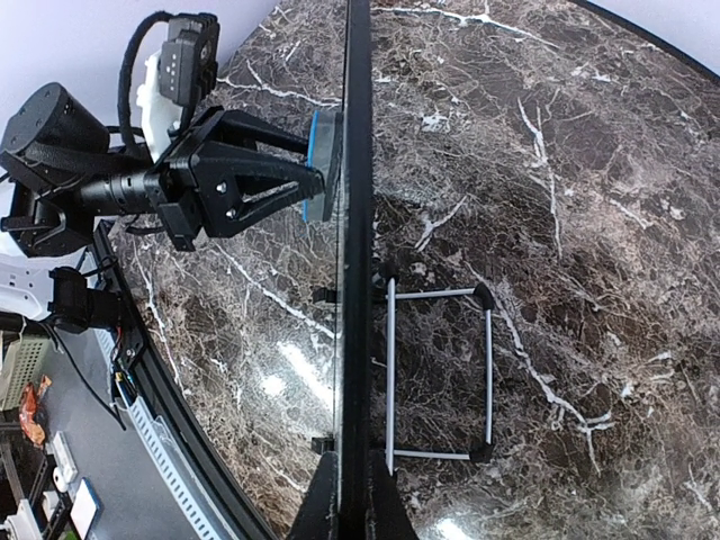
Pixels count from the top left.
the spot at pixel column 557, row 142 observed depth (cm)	32.1
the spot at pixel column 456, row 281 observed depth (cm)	34.3
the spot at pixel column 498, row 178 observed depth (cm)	34.2
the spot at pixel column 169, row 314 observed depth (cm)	50.3
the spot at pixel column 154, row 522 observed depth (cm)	45.1
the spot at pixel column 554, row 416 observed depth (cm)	28.2
